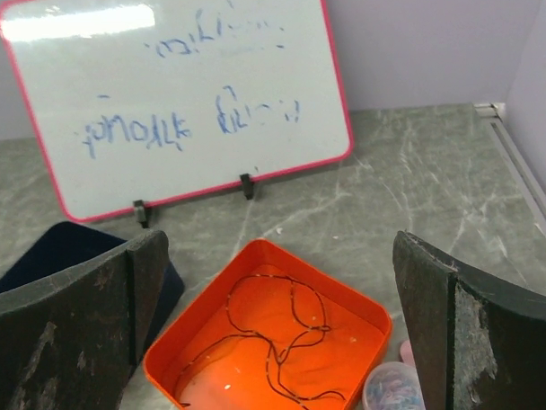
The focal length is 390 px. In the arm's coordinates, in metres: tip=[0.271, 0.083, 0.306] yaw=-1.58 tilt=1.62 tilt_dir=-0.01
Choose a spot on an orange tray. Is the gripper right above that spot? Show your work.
Orange tray: pixel (218, 384)
Going straight down, the gripper lands: below the image
Error right in the image ≈ -0.096 m
Error up in the image ≈ 0.040 m
Image right, in the arm's axes = (cos(yaw), sin(yaw)) = (cos(-1.58), sin(-1.58)) = (-0.009, -1.000)
Image up, in the arm's axes = (-sin(yaw), cos(yaw)) = (1.000, -0.009)
Move = error right * image right + error up * image up = -0.096 * (-0.009, -1.000) + 0.040 * (1.000, -0.009) = (0.041, 0.096) m
Target = tip + move = (0.271, 0.083) + (0.041, 0.096) = (0.312, 0.179) m
Distance to move = sqrt(0.041^2 + 0.096^2) = 0.104 m
Lined up (within 0.02 m)? 0.104 >= 0.02, so no
